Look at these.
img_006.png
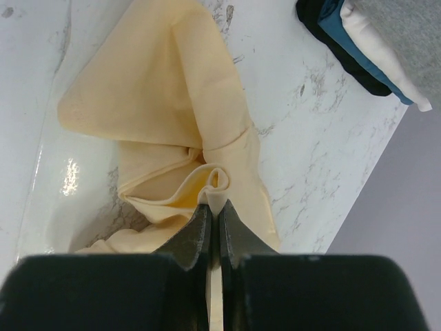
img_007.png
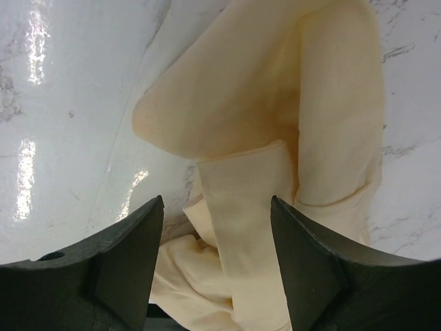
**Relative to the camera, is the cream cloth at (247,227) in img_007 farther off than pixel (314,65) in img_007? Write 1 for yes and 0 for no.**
1

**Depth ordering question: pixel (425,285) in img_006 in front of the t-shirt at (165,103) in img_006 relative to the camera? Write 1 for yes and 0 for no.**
0

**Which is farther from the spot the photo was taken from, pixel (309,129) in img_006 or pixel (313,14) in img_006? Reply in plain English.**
Pixel (309,129) in img_006 sits farther back.

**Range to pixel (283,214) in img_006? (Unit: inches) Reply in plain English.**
Around 15.7 in.

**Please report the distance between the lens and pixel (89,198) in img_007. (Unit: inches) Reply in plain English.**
Close to 8.0 in.

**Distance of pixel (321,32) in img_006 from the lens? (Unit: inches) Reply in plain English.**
Roughly 10.6 in.

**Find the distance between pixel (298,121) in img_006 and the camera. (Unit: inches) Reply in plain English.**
Maybe 13.0 in.

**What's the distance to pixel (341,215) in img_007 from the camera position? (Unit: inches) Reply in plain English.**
Depth: 5.8 in.

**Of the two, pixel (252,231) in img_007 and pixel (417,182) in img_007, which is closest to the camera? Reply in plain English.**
Pixel (252,231) in img_007 is closer.

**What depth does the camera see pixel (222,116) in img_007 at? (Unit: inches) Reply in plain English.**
Its depth is about 5.7 in.

